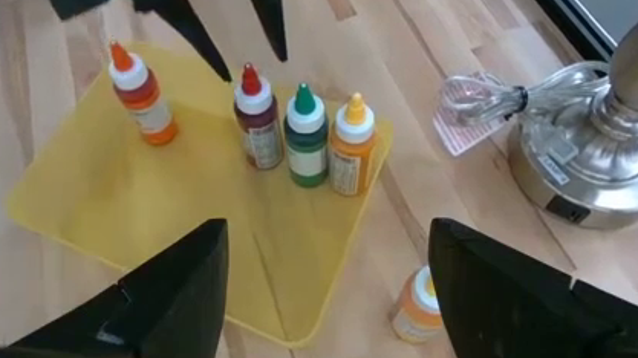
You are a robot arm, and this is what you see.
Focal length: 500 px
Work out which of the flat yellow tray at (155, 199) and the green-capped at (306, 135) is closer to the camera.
the green-capped

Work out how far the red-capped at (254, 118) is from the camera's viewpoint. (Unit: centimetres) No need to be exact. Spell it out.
thirty-eight centimetres

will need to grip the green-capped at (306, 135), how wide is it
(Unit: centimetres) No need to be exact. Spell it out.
three centimetres

